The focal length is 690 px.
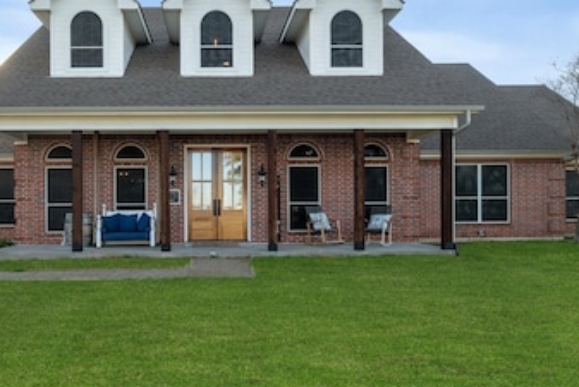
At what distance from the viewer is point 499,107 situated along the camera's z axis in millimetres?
24791

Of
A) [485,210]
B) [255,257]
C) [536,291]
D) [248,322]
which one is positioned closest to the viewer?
[248,322]

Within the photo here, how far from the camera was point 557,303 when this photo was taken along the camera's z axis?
10.6 meters

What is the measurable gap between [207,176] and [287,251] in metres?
3.66

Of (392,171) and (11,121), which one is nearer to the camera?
(11,121)

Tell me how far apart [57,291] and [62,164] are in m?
7.95

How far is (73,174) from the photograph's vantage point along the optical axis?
54.0ft

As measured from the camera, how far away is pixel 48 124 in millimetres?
15542

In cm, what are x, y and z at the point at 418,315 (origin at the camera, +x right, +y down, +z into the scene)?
(171, 164, 944)

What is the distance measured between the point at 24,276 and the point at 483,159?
15120mm

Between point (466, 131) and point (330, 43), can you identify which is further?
point (466, 131)

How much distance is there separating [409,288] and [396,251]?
4753 mm

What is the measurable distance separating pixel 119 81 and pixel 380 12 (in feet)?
22.5

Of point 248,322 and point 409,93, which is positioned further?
point 409,93

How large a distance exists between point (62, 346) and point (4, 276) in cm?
597

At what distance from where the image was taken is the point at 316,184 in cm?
1878

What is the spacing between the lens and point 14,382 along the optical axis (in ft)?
19.6

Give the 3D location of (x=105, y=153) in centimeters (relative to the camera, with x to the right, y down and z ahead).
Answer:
(-492, -106, 1799)

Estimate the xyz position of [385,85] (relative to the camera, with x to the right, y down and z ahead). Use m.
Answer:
(2.33, -2.67, 17.44)

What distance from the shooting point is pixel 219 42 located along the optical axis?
57.9 ft

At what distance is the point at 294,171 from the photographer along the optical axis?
61.4 feet

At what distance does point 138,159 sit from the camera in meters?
18.1

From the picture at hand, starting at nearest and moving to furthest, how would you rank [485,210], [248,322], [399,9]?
[248,322], [399,9], [485,210]
